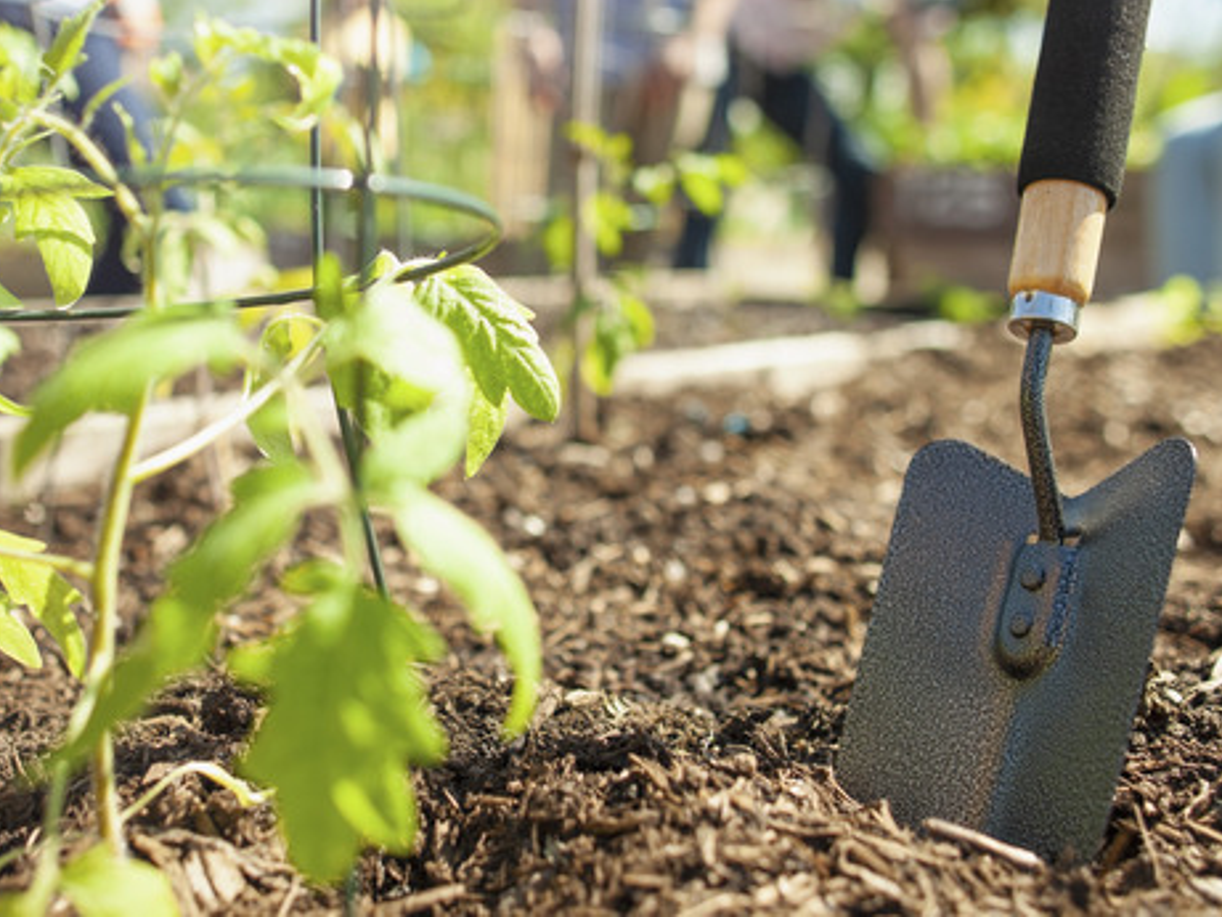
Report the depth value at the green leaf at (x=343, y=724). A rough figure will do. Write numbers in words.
twenty-eight centimetres

